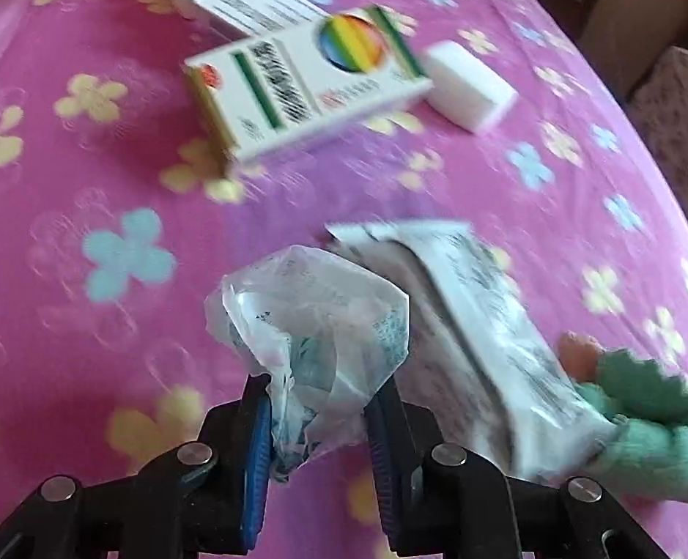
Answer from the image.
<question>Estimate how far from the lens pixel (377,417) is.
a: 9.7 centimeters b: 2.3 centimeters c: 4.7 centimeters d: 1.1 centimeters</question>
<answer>a: 9.7 centimeters</answer>
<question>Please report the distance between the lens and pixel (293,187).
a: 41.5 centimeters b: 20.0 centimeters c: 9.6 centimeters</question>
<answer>b: 20.0 centimeters</answer>
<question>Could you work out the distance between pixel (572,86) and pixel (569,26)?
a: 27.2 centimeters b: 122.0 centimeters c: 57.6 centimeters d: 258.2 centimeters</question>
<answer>b: 122.0 centimeters</answer>
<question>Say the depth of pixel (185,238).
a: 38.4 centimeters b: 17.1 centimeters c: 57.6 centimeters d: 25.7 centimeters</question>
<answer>b: 17.1 centimeters</answer>
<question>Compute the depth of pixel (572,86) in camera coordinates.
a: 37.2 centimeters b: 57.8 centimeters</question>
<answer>a: 37.2 centimeters</answer>
